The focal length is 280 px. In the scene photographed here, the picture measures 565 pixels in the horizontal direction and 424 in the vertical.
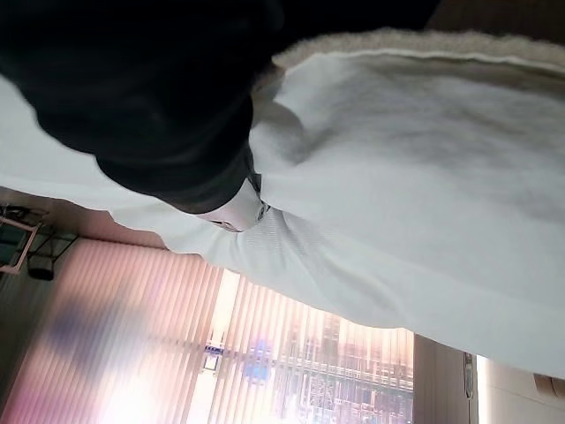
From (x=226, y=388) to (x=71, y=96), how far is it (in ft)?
6.866

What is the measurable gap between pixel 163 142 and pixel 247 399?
81.32 inches

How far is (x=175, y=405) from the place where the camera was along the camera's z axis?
6.022 ft

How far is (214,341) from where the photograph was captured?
6.404ft

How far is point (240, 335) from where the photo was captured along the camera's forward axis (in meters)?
1.943

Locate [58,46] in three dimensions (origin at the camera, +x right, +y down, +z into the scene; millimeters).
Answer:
(-46, -39, 61)

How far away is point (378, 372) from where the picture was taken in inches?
69.18

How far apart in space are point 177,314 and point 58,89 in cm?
217.8

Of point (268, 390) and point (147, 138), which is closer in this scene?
point (147, 138)

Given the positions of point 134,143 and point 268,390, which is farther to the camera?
point 268,390

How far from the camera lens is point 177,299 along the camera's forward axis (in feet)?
6.818

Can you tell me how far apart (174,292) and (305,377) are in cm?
110.1

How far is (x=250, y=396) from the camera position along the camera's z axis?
5.911ft

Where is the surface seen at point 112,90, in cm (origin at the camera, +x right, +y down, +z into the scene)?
(-3.9, -3.4, 7.0)

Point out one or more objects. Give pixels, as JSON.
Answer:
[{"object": "cloth", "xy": [414, 195]}]

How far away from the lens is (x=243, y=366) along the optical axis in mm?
1870

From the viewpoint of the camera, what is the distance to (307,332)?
189.1 cm
